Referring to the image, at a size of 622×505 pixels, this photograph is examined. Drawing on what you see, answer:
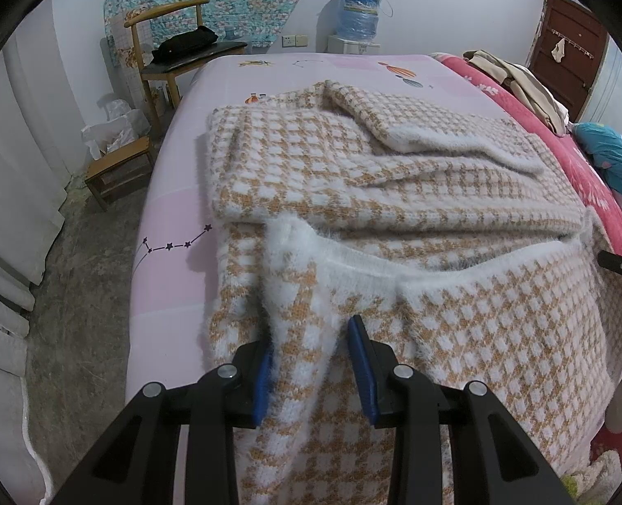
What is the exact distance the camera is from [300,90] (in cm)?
22.6

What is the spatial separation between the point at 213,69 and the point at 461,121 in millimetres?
423

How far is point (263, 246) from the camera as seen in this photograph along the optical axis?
0.124 metres

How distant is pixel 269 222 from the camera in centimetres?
12.1

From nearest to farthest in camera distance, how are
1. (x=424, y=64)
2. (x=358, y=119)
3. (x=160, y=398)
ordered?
(x=160, y=398), (x=358, y=119), (x=424, y=64)

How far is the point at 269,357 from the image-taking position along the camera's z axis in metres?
0.094

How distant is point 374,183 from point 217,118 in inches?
5.64

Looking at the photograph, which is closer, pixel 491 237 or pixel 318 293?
pixel 318 293

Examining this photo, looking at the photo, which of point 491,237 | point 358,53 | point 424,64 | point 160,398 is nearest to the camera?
point 160,398

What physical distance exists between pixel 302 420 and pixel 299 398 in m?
0.012

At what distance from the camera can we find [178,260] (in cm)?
14.7

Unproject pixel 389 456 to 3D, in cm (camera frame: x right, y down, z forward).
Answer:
(3.4, 8.6, 7.7)

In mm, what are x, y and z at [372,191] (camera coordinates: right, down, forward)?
(37, -37, 146)

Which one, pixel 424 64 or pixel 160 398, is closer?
pixel 160 398

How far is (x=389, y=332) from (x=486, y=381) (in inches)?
2.41

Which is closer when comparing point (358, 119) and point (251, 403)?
point (251, 403)

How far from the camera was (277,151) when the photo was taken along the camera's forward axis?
14.9 cm

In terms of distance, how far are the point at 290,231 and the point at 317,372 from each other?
65 mm

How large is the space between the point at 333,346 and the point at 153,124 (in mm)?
1421

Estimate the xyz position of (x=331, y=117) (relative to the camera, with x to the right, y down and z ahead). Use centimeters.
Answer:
(1.7, -10.7, 17.9)

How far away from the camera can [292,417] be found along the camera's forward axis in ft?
0.279

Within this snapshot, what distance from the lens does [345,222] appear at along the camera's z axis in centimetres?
12.7

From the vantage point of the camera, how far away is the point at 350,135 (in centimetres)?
17.7
